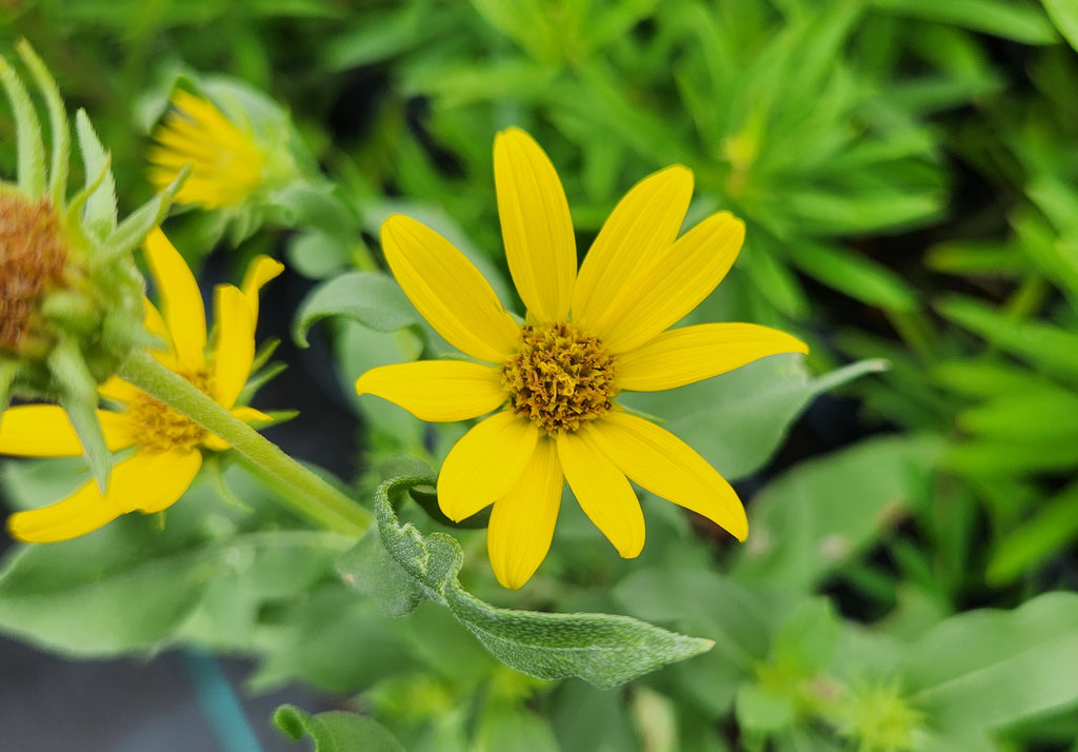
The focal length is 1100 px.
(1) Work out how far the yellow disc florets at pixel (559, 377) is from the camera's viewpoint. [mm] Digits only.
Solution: 156
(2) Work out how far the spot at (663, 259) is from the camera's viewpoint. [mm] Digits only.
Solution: 149
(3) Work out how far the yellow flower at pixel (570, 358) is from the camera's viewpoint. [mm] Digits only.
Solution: 162
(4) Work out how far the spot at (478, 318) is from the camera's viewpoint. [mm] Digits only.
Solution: 157
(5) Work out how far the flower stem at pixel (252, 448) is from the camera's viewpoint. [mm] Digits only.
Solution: 140
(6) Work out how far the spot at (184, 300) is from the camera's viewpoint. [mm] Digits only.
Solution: 161
